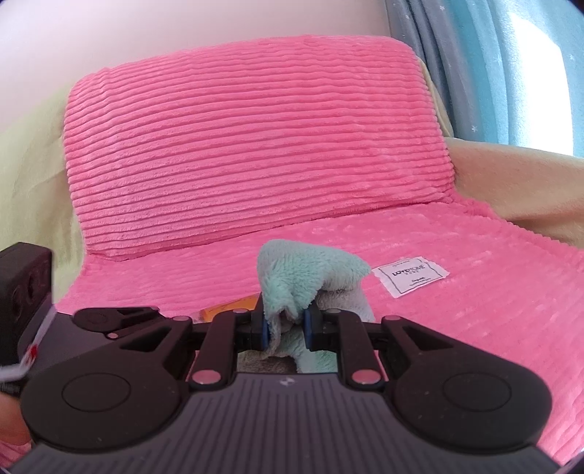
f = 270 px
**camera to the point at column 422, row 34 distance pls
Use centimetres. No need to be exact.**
56

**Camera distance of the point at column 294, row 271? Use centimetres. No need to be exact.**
11

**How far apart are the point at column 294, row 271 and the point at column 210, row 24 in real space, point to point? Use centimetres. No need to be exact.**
90

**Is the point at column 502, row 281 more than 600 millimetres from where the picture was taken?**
no

